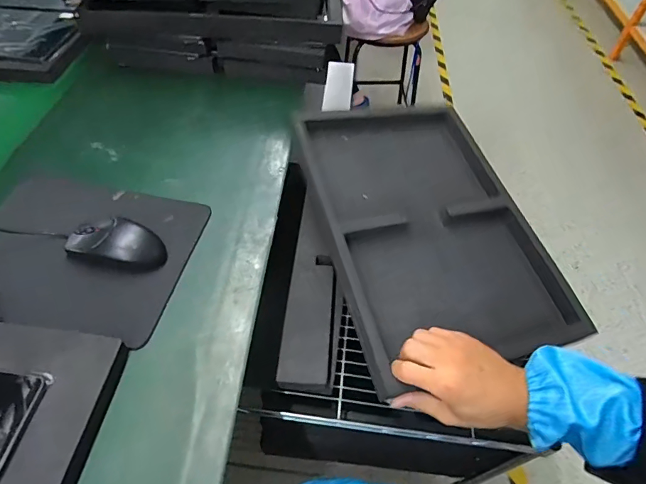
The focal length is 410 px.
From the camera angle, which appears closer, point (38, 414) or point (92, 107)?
point (38, 414)

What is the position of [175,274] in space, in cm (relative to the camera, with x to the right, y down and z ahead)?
(-17.0, 3.7, 47.9)

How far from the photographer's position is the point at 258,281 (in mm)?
490

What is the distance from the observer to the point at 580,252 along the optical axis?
1306 mm

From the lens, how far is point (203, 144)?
62.1cm

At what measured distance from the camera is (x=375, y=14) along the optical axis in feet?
4.449

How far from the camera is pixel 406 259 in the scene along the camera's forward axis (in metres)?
0.585

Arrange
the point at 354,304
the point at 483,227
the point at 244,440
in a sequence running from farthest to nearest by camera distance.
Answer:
the point at 244,440, the point at 483,227, the point at 354,304

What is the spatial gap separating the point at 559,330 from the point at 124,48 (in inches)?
32.25

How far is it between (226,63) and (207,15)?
78 mm

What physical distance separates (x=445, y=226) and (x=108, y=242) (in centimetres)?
44.2

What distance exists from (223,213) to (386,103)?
1650 mm

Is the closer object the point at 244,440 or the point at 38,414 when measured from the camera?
the point at 38,414

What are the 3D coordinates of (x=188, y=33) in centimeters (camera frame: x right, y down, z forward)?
(-22.4, -34.9, 68.9)

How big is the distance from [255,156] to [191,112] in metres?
0.148

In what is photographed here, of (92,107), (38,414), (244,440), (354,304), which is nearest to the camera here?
(38,414)

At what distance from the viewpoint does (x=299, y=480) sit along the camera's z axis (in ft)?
2.721

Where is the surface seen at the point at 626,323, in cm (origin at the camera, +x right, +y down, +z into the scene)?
(90.4, 24.2, 123.2)

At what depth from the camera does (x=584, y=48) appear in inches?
86.17

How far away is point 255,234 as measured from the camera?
0.530 m

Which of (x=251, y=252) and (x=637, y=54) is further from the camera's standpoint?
(x=637, y=54)

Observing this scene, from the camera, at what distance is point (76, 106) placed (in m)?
0.667

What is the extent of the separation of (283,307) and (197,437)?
23.6 centimetres
